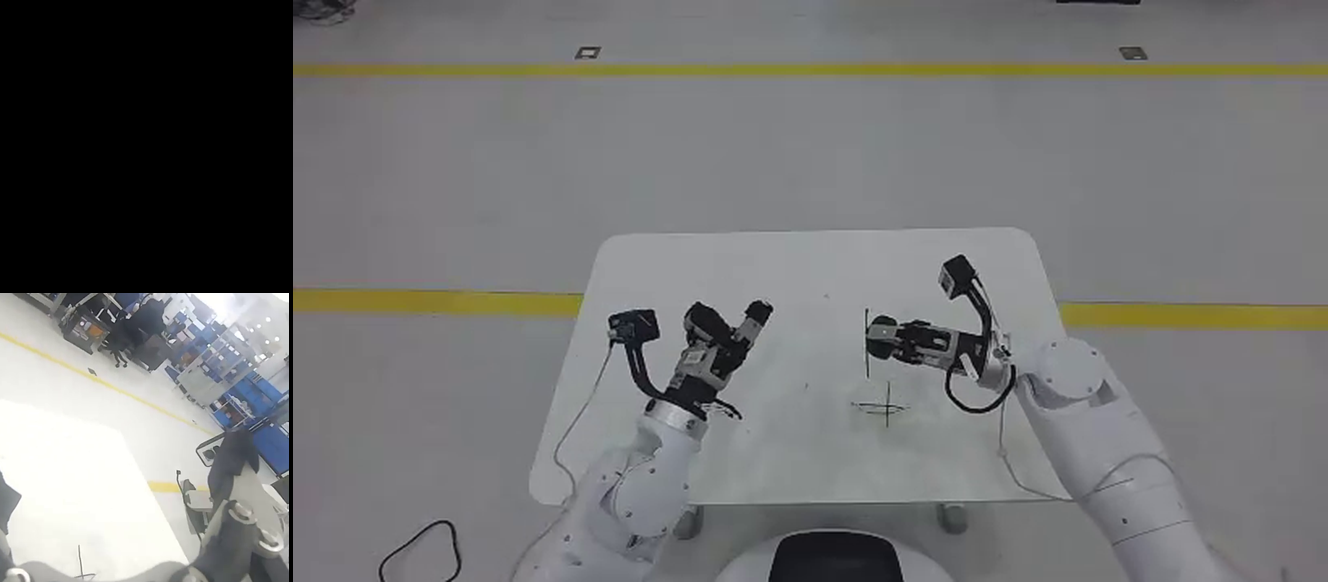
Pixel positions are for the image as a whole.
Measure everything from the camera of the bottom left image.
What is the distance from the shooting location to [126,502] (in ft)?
2.17

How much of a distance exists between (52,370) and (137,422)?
3.820 ft

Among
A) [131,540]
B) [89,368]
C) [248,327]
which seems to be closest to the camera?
[131,540]

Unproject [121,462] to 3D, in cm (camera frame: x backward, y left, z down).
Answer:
(-76.9, 8.1, 7.9)

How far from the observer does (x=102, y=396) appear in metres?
2.62

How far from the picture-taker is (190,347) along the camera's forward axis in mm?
6380

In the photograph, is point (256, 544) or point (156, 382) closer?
point (256, 544)

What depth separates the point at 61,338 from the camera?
109.85 inches

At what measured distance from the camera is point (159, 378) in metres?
5.23

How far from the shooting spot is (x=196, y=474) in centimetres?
321.6

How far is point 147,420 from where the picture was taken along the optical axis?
315.7 centimetres

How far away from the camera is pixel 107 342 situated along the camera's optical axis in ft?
12.16

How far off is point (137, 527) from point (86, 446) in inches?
10.30

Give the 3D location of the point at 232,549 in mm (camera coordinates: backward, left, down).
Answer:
(-79, -26, 33)

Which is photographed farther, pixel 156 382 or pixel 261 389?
pixel 261 389

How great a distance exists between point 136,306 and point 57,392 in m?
2.58

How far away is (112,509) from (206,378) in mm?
5822
